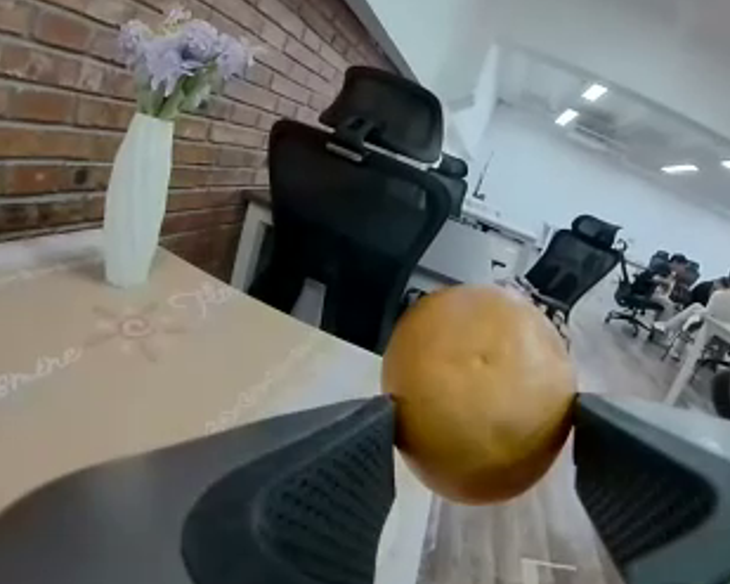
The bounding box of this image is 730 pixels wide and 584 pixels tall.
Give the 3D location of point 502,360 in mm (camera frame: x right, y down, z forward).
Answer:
(36, 20, 93)

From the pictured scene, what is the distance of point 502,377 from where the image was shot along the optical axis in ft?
0.298

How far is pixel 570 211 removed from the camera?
165.04 inches

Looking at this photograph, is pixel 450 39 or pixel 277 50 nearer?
pixel 277 50

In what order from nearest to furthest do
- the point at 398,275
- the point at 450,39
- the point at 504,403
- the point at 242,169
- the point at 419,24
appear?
the point at 504,403, the point at 398,275, the point at 242,169, the point at 419,24, the point at 450,39

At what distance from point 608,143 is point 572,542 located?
476.0cm

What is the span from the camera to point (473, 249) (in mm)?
1406

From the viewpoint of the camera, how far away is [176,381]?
1.191ft

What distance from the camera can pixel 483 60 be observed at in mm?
2059

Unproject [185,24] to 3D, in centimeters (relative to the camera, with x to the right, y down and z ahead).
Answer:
(-22.0, -27.5, 33.3)

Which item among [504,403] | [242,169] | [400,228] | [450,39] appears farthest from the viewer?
[450,39]

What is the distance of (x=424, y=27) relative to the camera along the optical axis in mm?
1401

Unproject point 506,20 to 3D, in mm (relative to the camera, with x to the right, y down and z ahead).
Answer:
(932, -2014, 2005)

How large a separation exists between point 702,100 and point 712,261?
3.234 m

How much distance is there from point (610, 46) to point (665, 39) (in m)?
0.493

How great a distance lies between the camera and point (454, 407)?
9.3cm

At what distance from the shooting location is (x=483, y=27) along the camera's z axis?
2036mm

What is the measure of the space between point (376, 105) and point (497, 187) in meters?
4.187

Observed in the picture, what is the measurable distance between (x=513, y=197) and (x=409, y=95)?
4195mm

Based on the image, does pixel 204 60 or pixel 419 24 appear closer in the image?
pixel 204 60

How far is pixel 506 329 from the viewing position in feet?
0.314

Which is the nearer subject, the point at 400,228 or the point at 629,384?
the point at 400,228

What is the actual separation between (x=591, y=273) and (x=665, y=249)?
3468 mm
